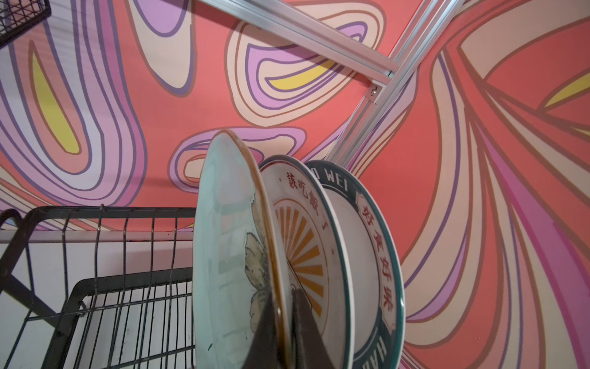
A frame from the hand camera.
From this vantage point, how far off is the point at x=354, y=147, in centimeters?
41.4 centimeters
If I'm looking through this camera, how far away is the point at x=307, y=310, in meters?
0.079 meters
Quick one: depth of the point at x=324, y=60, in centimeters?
32.3 centimeters
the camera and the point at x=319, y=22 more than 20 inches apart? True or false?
false
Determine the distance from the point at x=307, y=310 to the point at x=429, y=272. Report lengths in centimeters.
27.3 centimeters
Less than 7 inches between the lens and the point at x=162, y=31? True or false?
false
